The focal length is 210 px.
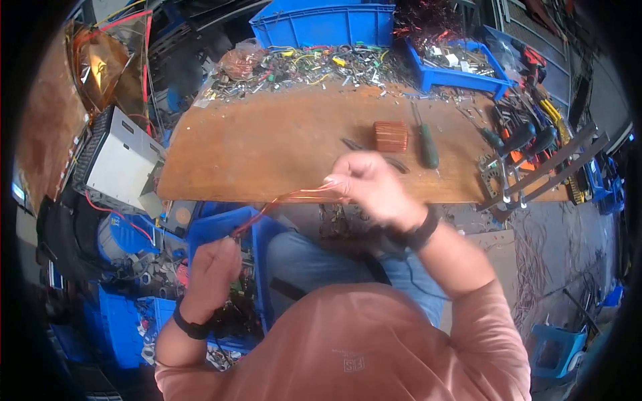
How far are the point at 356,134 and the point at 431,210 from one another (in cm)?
80.9

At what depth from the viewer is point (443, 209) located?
1.042m

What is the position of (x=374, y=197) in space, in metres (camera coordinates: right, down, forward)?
(0.053, 0.002, 0.229)

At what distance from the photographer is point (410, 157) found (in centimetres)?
41.9

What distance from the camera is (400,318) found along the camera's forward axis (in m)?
0.246

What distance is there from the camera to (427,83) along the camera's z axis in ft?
1.463

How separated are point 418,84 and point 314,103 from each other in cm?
30.3

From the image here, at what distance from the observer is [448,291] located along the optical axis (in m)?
0.251

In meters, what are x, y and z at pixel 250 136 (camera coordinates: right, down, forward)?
(-0.200, -0.155, 0.500)

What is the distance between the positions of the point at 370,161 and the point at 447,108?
1.306 ft

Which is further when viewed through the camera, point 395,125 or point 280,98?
point 280,98

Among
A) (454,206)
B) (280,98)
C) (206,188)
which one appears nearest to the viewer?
(206,188)

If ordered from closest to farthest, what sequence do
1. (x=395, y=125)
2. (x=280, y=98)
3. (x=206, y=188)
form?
(x=395, y=125)
(x=206, y=188)
(x=280, y=98)

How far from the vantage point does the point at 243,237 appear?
0.923 m

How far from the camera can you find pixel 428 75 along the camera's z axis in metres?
0.415

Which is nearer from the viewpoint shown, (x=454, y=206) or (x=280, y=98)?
(x=280, y=98)

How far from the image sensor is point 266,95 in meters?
0.556

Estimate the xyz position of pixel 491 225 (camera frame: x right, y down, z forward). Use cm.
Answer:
(97.5, 17.8, 92.9)

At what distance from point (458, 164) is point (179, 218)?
42.88 inches

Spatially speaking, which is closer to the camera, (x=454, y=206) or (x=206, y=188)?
(x=206, y=188)

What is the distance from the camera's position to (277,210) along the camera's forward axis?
117.7cm

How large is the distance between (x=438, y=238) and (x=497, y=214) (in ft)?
3.683

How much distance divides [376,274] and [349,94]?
0.475 meters
